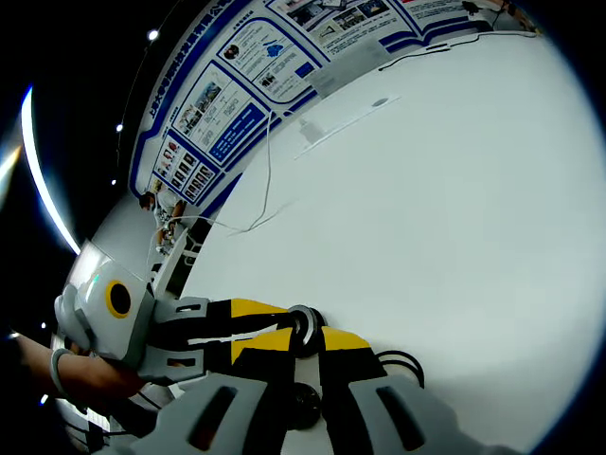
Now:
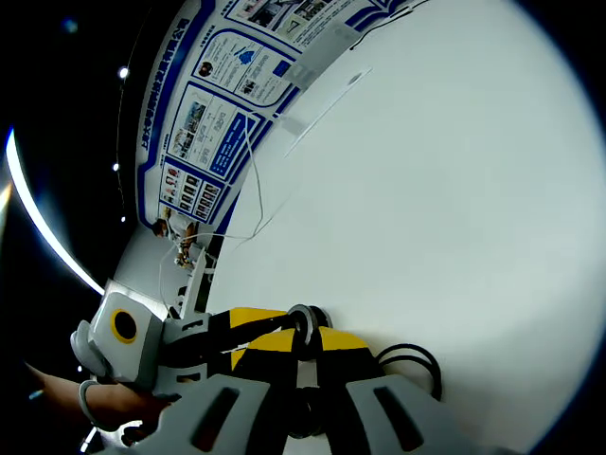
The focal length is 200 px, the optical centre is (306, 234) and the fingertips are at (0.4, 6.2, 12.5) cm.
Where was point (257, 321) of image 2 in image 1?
[258, 315]
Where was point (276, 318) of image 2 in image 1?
[277, 314]
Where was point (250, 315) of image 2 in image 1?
[253, 307]
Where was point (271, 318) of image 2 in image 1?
[272, 314]
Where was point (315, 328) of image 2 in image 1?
[317, 328]
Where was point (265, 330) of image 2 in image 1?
[264, 324]
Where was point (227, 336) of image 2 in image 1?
[226, 324]
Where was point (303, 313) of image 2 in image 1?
[304, 313]
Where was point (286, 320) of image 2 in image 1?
[285, 319]
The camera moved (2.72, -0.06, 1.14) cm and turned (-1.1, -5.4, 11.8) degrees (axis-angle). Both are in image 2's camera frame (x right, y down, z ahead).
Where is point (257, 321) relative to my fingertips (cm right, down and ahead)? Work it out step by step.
Match in image 1: (258, 315)
Lens distortion: too large to triangulate
Estimated depth: about 13.9 cm
Right of the camera: about -3.8 cm
Down from the camera: about 6.7 cm
From the fingertips = (right, down, depth) - fingertips = (-3.8, 6.7, 13.9) - (0.4, 6.2, 12.5) = (-4.2, 0.5, 1.4) cm
Between the fingers? maybe
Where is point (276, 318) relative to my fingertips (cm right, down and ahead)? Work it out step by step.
Match in image 1: (277, 314)
Lens distortion: small
Without the rotation = (277, 314) rotated by (1.1, 5.4, -11.8) degrees = (312, 311)
Parallax in x = 312 - 276 = 36 px
Pixels from centre = 312 - 306 = 6 px
Depth = (focal length * move right - pixels from centre * move ahead) / parallax = (200 * 2.72 - 6 * 1.14) / 36 = (544 - 6.84) / 36 = 537.16 / 36 = 14.9 cm
Right of the camera: about -2.4 cm
Down from the camera: about 6.7 cm
From the fingertips = (right, down, depth) - fingertips = (-2.4, 6.7, 14.9) - (0.4, 6.2, 12.5) = (-2.8, 0.5, 2.4) cm
Between the fingers? no
